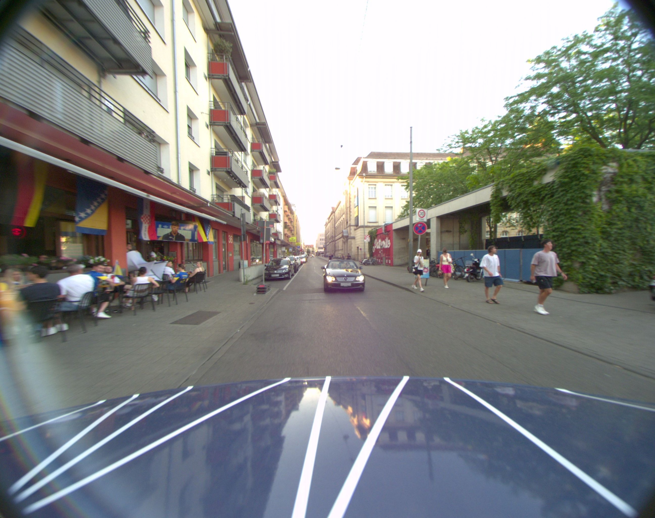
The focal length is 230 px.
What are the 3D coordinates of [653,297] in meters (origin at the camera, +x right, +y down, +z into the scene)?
(8.01, 0.87, 5.66)

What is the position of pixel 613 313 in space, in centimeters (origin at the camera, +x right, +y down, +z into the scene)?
(768, 139, 621)

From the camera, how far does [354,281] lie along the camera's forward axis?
9691 millimetres

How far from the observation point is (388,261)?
28.2m

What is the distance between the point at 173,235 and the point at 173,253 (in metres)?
0.99

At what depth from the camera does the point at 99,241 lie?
7.13 meters

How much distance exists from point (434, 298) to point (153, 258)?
12.0 metres

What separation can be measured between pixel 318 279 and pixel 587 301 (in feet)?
40.3

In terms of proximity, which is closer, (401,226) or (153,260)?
(153,260)

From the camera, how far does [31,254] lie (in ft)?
33.0

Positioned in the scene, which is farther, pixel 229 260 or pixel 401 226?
pixel 401 226

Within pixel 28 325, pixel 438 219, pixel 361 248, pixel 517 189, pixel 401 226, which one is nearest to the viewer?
pixel 28 325

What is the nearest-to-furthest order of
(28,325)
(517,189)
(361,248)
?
(28,325)
(517,189)
(361,248)

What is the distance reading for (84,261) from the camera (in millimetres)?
6458

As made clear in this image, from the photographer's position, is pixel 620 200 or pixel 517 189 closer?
pixel 620 200

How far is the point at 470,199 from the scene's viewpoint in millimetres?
13438

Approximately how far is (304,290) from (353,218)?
43088 millimetres

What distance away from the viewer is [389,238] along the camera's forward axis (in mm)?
27622

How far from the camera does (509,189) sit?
10.6m

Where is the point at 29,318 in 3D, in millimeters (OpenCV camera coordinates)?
(-4656, 876, 3583)

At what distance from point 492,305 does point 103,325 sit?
1086cm

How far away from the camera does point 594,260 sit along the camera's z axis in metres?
7.90

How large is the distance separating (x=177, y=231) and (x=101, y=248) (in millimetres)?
3095
